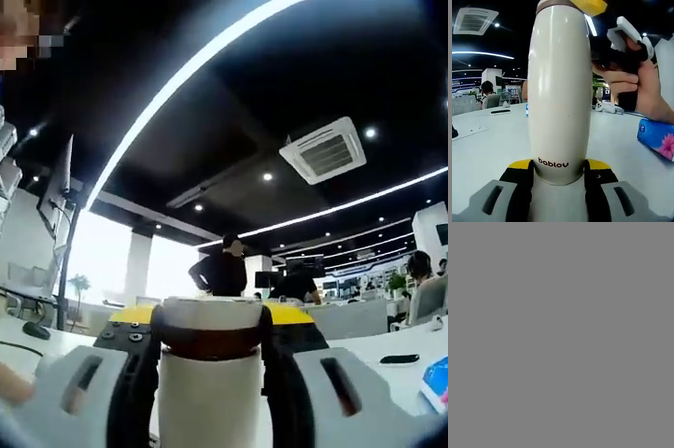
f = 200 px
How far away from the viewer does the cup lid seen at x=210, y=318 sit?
It's roughly 9 cm from the lens.
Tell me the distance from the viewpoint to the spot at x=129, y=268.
It's roughly 439 cm from the lens.
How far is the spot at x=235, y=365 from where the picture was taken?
It's roughly 8 cm from the lens.
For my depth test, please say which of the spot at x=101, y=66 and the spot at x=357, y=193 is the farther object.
The spot at x=357, y=193 is the more distant one.
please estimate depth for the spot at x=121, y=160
283 cm or so.
